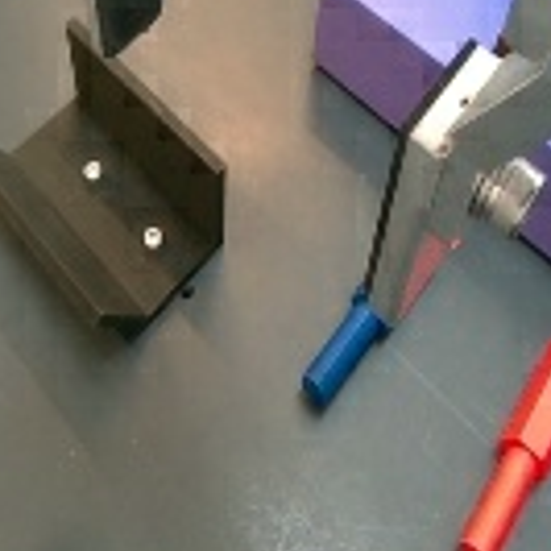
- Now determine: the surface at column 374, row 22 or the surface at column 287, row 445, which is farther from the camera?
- the surface at column 374, row 22
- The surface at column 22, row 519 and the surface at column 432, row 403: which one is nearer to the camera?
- the surface at column 22, row 519
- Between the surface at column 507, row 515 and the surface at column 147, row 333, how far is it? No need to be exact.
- 18cm
